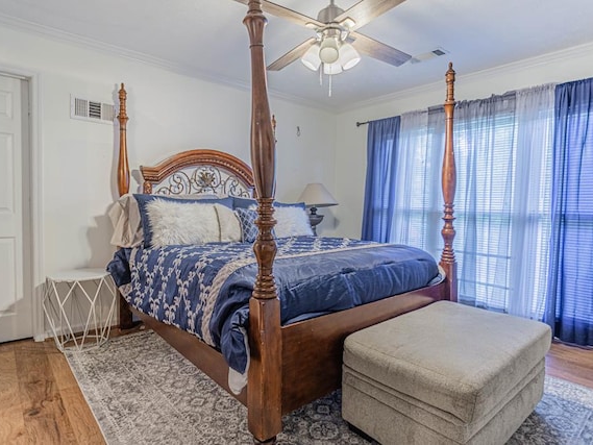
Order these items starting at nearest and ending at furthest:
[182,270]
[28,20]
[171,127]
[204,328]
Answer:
[204,328]
[182,270]
[28,20]
[171,127]

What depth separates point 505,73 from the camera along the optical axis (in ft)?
11.2

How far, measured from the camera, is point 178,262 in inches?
87.2

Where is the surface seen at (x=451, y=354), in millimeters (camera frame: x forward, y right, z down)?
(1530, 663, 565)

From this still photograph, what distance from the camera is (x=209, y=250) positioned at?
240 centimetres

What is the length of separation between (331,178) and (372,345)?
144 inches

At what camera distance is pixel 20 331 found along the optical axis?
2.84 meters

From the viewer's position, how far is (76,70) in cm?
297

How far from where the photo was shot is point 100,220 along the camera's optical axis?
313cm

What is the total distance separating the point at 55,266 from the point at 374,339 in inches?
103

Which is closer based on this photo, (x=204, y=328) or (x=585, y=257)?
(x=204, y=328)

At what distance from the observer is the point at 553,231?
9.97 ft

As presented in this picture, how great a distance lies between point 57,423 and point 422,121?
402 centimetres

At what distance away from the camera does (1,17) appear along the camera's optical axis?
2.58 meters

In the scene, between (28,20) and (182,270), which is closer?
(182,270)

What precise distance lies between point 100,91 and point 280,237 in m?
2.02

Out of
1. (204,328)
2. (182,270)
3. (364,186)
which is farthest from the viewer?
(364,186)

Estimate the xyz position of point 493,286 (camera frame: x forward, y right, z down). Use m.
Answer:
(3.45, 1.89, 0.61)

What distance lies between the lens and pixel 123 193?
3132 mm

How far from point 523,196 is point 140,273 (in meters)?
3.31

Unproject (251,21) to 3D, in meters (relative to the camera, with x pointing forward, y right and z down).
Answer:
(1.53, -0.19, -0.86)

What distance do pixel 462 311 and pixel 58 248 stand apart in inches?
120

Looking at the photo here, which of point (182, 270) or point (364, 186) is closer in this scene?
point (182, 270)
